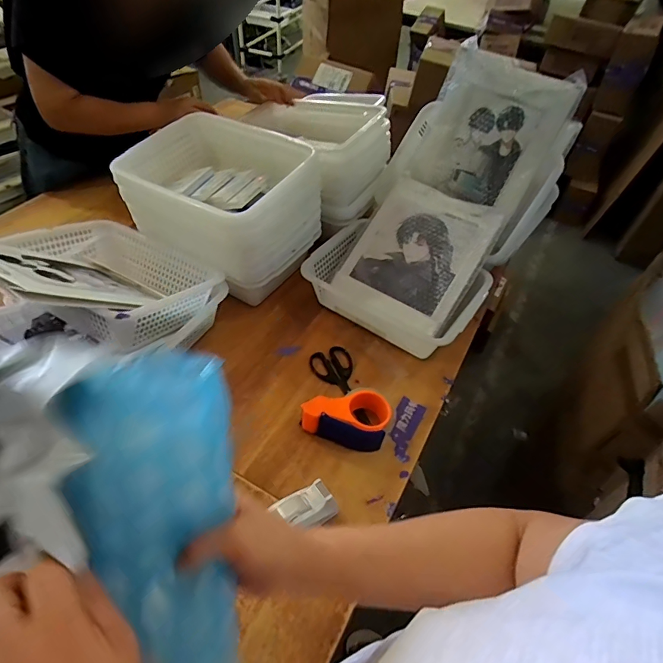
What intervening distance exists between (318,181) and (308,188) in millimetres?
49

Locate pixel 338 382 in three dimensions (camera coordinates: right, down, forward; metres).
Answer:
(0.014, 0.098, 0.851)

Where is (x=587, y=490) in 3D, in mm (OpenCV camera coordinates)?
(540, 336, 930)

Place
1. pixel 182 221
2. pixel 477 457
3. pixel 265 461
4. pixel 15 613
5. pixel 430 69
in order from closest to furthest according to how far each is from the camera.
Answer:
pixel 15 613, pixel 265 461, pixel 182 221, pixel 430 69, pixel 477 457

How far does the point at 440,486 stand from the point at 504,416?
40.2 cm

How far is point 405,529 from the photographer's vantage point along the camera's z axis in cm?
36.6

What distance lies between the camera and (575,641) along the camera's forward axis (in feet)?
0.67

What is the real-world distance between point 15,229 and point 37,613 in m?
1.12

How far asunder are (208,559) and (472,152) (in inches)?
36.55

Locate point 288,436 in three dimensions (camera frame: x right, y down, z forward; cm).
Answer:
(-7.3, 17.9, 75.0)

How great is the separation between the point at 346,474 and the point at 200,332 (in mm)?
384

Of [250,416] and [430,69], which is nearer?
[250,416]

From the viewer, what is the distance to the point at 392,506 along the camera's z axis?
0.70m

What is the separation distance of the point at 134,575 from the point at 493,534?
0.939ft

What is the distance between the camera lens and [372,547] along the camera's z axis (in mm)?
350

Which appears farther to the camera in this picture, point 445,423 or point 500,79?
point 445,423

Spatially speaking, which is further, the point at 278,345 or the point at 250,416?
the point at 278,345

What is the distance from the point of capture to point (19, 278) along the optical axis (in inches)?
23.44

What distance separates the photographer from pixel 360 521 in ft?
2.24

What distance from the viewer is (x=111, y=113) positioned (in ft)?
3.23

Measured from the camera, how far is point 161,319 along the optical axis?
75.3cm

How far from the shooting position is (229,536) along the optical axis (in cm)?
33.0

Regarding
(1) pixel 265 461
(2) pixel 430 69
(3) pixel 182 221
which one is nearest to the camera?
(1) pixel 265 461
